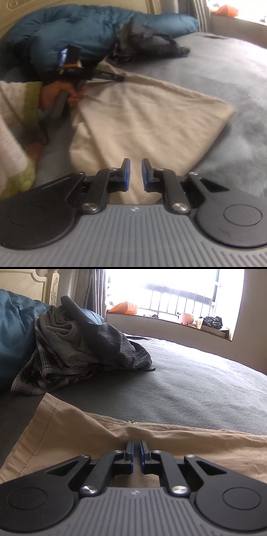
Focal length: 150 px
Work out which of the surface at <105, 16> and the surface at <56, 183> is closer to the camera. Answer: surface at <56, 183>
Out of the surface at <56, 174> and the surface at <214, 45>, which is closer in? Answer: surface at <56, 174>
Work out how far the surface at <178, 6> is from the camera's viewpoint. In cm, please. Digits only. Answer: 119.4
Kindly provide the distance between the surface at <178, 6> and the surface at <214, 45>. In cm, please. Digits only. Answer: 106.9
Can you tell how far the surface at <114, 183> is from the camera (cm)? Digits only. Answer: 9.1
